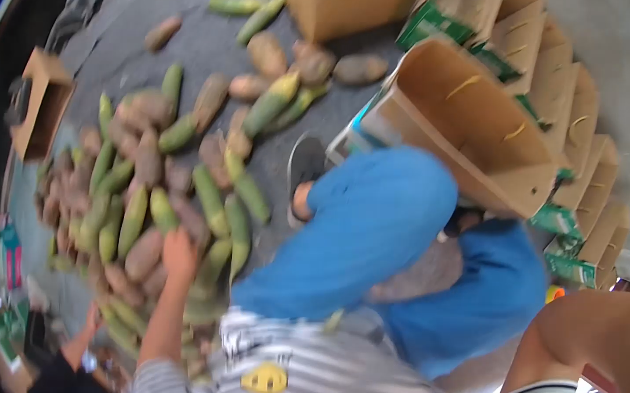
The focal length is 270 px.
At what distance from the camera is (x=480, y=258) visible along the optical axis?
40.7cm

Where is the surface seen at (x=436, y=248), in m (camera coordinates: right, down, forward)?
(0.352, 0.156, 0.728)

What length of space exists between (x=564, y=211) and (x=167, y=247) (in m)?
1.034

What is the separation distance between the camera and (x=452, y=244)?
73.6cm

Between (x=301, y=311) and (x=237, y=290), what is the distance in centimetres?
12.5

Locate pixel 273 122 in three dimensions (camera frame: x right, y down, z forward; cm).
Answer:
(-10.8, -18.2, 65.3)

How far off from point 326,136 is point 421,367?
1.951 feet

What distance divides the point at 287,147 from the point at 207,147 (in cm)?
21.5

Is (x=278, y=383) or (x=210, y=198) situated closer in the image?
(x=278, y=383)

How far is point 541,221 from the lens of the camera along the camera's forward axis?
0.655 metres

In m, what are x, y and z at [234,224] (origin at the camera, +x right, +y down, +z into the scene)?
(-0.218, 0.074, 0.701)

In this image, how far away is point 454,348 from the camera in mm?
365

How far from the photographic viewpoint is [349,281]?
313 millimetres

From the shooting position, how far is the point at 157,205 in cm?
63.8

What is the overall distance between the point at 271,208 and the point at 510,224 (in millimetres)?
598

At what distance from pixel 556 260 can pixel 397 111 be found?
0.913 metres

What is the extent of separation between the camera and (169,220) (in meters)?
0.636

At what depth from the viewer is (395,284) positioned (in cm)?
73.9

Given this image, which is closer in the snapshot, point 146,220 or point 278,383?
point 278,383

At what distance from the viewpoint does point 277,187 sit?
729 millimetres
